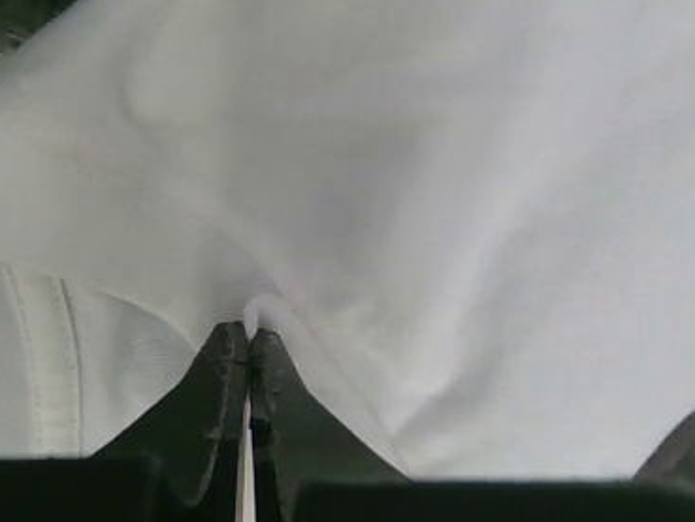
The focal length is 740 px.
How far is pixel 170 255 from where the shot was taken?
144 millimetres

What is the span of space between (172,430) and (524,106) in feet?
0.314

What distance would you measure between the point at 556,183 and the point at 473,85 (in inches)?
1.10

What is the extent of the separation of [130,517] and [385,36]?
12.0cm

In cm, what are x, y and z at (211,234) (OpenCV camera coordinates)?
(-2.7, -0.5, 14.5)

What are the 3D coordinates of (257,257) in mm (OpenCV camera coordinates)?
(-19, -1, 148)

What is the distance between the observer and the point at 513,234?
15.7 cm

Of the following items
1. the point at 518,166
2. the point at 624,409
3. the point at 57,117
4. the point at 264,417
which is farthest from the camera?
the point at 624,409

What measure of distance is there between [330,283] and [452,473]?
0.183ft

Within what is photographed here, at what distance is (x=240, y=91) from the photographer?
137 mm

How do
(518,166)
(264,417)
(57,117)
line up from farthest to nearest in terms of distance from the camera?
1. (518,166)
2. (57,117)
3. (264,417)

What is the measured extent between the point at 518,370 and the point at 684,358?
0.039m

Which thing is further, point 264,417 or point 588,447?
point 588,447

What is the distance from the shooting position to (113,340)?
15.0 centimetres

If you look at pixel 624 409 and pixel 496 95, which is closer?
pixel 496 95

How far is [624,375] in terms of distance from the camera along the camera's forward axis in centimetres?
17.2

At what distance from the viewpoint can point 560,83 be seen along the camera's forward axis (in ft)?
0.487

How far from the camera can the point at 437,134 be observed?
146mm

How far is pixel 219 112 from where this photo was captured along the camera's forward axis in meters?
0.138

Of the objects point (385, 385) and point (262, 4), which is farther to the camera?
point (385, 385)

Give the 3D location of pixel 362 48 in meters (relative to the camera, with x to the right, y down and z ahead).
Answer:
(0.003, -0.040, 0.138)

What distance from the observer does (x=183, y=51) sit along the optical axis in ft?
0.436
